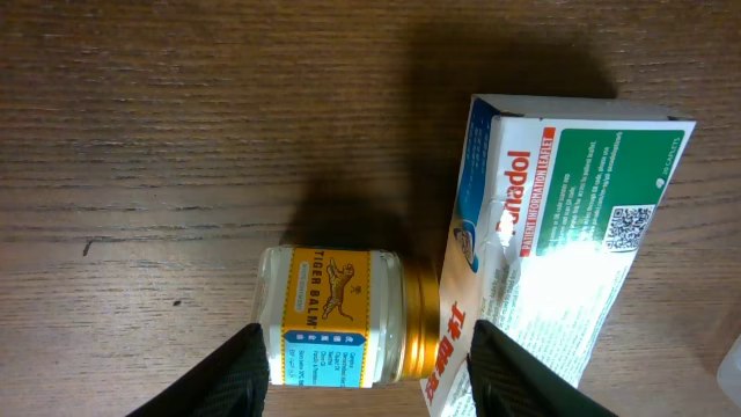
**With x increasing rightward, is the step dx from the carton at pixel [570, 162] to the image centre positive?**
no

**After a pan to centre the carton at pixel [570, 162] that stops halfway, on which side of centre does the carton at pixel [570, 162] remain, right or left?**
right

